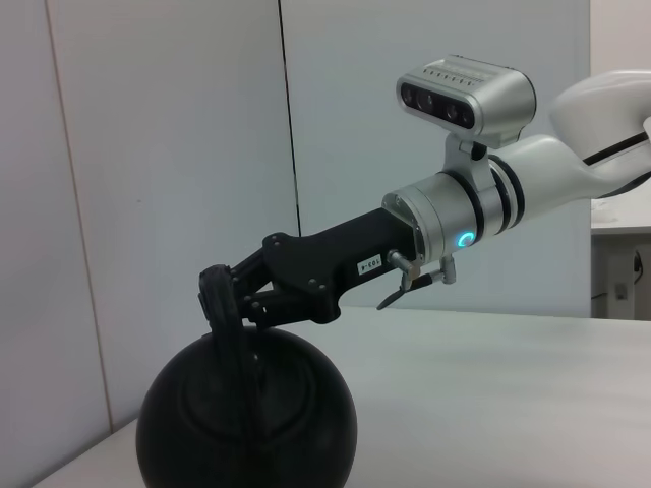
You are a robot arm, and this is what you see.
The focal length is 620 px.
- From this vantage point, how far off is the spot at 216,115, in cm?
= 73.0
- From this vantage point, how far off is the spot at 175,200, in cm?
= 67.2
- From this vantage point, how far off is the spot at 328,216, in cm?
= 89.9
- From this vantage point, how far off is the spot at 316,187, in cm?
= 89.5
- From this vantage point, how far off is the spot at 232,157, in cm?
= 76.2
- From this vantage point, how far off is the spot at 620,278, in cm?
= 145.2
